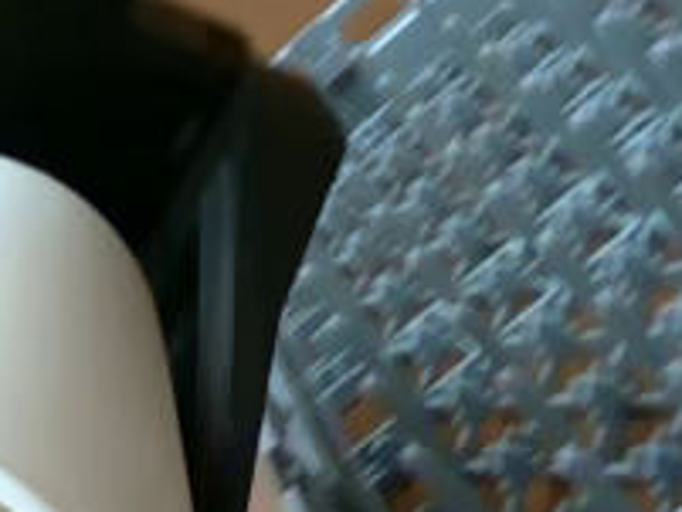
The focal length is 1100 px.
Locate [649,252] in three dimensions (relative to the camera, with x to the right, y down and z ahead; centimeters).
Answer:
(15.3, -0.2, 58.1)

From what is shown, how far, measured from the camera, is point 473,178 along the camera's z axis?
2.257 feet

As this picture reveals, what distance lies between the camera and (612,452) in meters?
0.52

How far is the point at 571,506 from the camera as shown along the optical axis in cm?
51.2

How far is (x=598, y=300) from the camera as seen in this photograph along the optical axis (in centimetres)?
57.7

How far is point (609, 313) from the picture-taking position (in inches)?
22.26

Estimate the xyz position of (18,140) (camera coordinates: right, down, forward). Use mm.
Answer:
(-50, -18, 165)

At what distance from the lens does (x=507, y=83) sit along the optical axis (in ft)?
2.37

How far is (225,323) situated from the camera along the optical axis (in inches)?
5.54

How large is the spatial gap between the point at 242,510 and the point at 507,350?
1.559ft

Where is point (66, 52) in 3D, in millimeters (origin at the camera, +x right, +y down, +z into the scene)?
(-41, -31, 161)

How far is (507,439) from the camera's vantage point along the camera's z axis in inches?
22.12

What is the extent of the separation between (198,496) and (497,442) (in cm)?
44.9

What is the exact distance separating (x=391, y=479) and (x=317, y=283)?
0.533 feet

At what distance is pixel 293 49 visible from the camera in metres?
0.77
